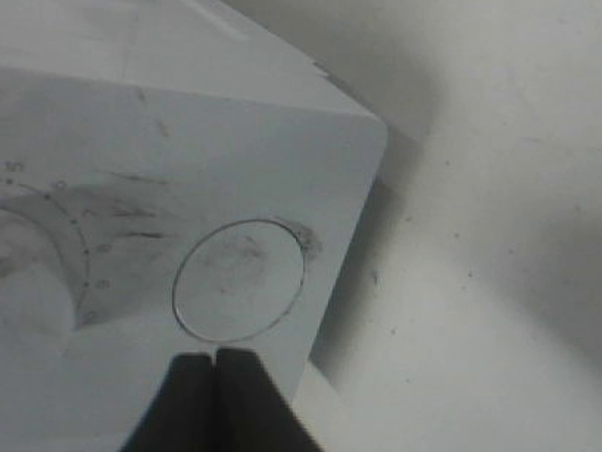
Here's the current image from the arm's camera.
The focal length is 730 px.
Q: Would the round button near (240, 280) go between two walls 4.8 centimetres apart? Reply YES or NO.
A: YES.
